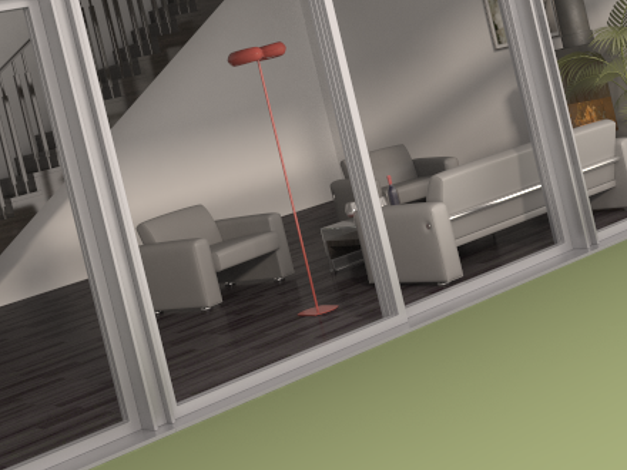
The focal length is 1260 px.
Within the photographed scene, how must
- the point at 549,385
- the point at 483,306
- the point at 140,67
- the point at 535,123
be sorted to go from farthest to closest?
the point at 140,67 → the point at 535,123 → the point at 483,306 → the point at 549,385

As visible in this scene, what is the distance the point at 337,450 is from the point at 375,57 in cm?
959

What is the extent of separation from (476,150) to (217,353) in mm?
6291

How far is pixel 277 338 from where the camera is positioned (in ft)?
26.0

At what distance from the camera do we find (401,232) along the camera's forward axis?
330 inches

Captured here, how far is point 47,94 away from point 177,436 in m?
1.76

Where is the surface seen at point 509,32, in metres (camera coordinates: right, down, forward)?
(1.28, -1.32, 8.11)

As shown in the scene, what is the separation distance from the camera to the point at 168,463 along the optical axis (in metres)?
5.77

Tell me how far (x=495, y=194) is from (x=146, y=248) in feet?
9.43

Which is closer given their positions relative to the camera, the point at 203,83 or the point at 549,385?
the point at 549,385

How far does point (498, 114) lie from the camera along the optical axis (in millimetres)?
13111

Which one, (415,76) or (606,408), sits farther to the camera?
(415,76)

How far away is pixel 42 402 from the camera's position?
778cm

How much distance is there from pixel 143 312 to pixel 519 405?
2005mm

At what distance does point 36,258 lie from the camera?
521 inches

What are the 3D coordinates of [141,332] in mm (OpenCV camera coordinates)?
(-838, 470, 6346)

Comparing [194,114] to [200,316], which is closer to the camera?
[200,316]

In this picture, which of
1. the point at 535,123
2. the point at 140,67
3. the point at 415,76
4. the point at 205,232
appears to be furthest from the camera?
the point at 415,76

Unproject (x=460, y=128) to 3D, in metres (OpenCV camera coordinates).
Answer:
(1.60, -1.15, 13.62)

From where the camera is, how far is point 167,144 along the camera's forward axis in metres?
14.1

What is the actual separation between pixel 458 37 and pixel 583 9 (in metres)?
2.28

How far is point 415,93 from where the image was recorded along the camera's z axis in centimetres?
1405

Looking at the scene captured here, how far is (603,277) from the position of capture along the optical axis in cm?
731
